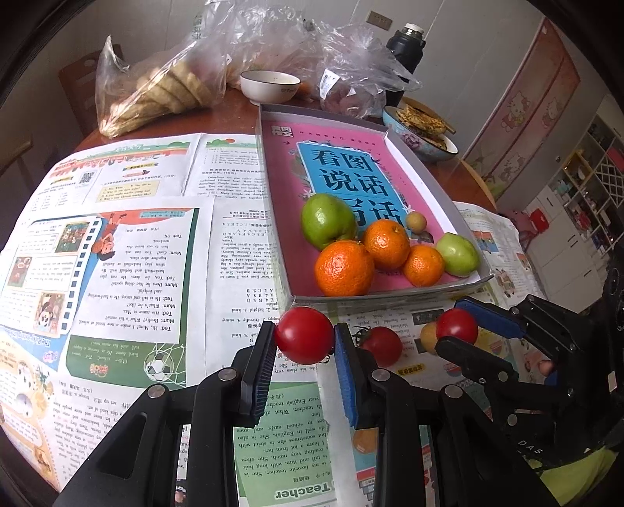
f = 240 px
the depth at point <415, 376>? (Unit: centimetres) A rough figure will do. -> 17 centimetres
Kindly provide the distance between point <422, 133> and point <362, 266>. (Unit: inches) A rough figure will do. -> 15 inches
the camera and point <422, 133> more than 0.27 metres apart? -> yes
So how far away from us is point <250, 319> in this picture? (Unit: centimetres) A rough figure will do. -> 16 centimetres
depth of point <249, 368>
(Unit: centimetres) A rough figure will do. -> 8 centimetres
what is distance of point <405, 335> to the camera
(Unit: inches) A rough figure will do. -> 7 inches
